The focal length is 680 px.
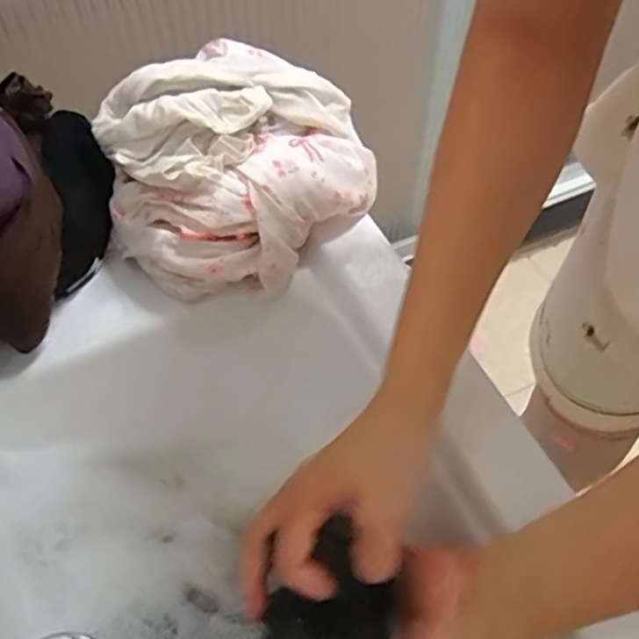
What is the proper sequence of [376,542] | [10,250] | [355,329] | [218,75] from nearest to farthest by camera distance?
[376,542] < [10,250] < [218,75] < [355,329]

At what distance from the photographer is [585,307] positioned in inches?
23.21

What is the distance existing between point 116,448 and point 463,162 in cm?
33.8

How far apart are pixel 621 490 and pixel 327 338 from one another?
26.7cm

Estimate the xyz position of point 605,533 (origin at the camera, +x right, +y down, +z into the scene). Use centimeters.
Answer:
(14.4, 10.8, 34.3)

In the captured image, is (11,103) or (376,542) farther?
(11,103)

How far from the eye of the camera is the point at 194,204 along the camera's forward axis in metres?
0.49

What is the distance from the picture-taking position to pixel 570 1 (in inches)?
14.22

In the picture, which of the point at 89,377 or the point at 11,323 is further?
the point at 89,377

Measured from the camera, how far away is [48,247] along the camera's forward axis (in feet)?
1.52

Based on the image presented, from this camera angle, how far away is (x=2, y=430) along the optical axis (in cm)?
50.3

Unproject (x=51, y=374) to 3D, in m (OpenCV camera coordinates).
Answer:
(-0.204, 0.042, 0.516)

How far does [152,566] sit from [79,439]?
111mm

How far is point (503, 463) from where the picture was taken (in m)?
0.43

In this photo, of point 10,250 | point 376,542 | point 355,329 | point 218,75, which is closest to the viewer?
point 376,542

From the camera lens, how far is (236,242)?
509 mm

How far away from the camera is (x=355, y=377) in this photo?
54.5cm

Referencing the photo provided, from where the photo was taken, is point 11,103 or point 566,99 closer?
point 566,99

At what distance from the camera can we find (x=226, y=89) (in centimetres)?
50.8

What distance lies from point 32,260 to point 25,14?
1443mm

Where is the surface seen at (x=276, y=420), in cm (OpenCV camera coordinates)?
(-3.5, 8.0, 54.4)

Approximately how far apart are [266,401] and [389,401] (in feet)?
0.60

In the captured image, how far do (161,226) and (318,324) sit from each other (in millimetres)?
148
